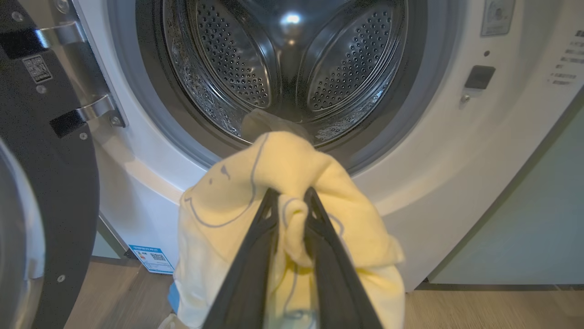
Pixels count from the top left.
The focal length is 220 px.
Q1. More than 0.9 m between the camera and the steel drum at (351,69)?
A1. no

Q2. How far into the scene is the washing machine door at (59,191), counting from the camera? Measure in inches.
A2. 8.3 in

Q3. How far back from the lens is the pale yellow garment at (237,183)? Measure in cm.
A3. 10.8 cm

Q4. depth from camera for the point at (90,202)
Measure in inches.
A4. 9.7 in

